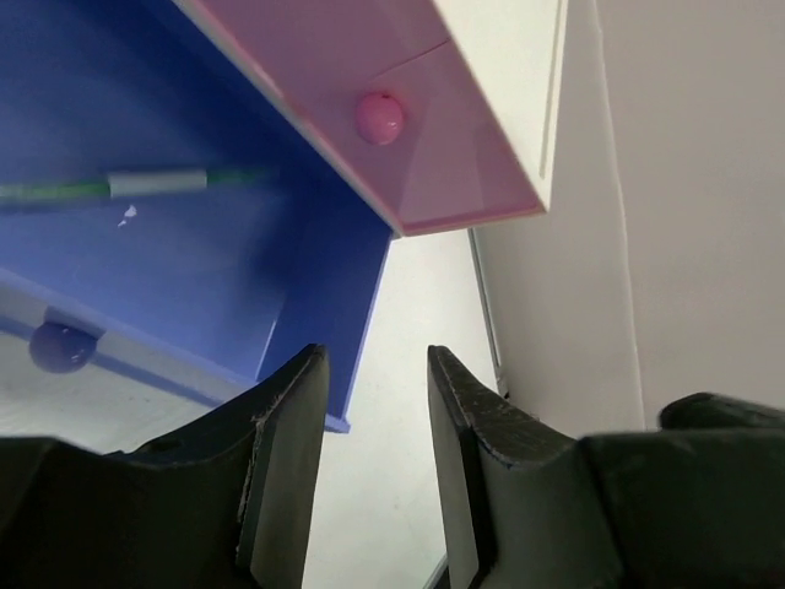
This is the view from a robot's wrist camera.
Is the breadth of the pink knob smaller than 0.3 inches? (yes/no)

no

How far does the camera sit from the blue drawer?

9.6 inches

What's the range from the camera to the pink knob?

7.1 inches

Find the distance between the pink knob at pixel [380, 113] and the blue drawer at pixel [200, 291].

5.1 inches

